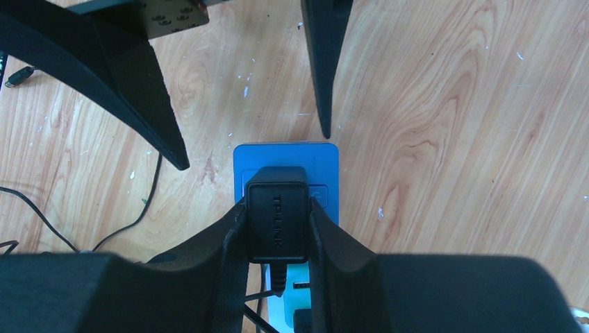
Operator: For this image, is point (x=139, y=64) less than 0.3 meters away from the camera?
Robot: Yep
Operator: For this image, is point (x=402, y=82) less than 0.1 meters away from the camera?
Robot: Nope
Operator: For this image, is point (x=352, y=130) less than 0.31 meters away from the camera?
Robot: Yep
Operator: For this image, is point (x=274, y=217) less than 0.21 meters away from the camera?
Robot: Yep
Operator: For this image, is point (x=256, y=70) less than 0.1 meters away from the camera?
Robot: Nope
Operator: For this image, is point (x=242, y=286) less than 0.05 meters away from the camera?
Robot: Nope
